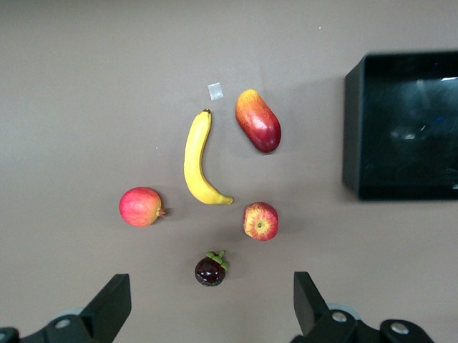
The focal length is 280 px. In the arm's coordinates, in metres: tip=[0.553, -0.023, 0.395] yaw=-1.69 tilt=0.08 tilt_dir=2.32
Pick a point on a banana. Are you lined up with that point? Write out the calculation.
Banana: pixel (202, 191)
Spot straight below the gripper: (236, 176)
Offset right in the image ≈ -0.064 m
Offset up in the image ≈ -0.024 m
Image right, in the arm's axes = (cos(yaw), sin(yaw)) = (cos(-1.69), sin(-1.69)) = (-0.119, -0.993)
Image up, in the arm's axes = (-sin(yaw), cos(yaw)) = (0.993, -0.119)
Move = offset right · image right + offset up · image up = -0.064 · (-0.119, -0.993) + (-0.024) · (0.993, -0.119) = (-0.016, 0.066) m
Goal = tip + move = (0.553, -0.023) + (-0.016, 0.066) = (0.537, 0.043) m
Length of the move = √((-0.016)² + 0.066²) = 0.068 m
Lined up (within 0.02 m)? 0.068 ≥ 0.02, so no
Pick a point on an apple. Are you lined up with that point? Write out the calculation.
Apple: pixel (260, 214)
Spot straight below the gripper: (236, 176)
Offset right in the image ≈ 0.044 m
Offset up in the image ≈ -0.063 m
Image right, in the arm's axes = (cos(yaw), sin(yaw)) = (cos(-1.69), sin(-1.69)) = (-0.119, -0.993)
Image up, in the arm's axes = (-sin(yaw), cos(yaw)) = (0.993, -0.119)
Move = offset right · image right + offset up · image up = 0.044 · (-0.119, -0.993) + (-0.063) · (0.993, -0.119) = (-0.068, -0.036) m
Goal = tip + move = (0.553, -0.023) + (-0.068, -0.036) = (0.485, -0.059) m
Length of the move = √((-0.068)² + (-0.036)²) = 0.077 m
Lined up (within 0.02 m)? 0.077 ≥ 0.02, so no
